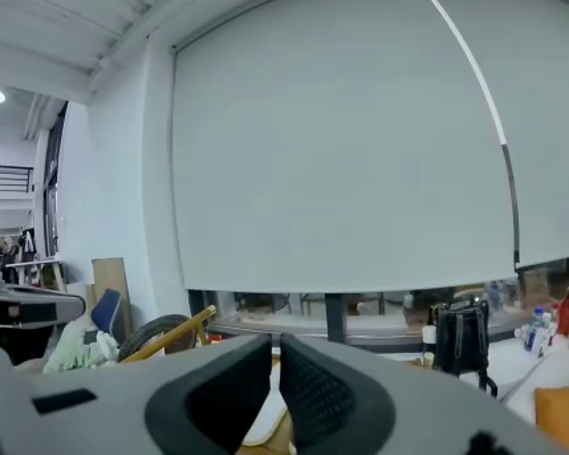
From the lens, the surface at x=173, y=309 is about 107.4 cm away.
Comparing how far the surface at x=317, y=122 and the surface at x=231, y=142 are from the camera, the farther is the surface at x=231, y=142.
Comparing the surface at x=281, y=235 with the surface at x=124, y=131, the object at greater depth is the surface at x=124, y=131.
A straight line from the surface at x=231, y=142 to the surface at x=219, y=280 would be 75.8 cm long.
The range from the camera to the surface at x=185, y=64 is 116.0 cm.
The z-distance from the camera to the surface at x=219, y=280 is 105.4 cm.
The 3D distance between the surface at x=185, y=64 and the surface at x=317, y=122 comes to 118.3 cm.
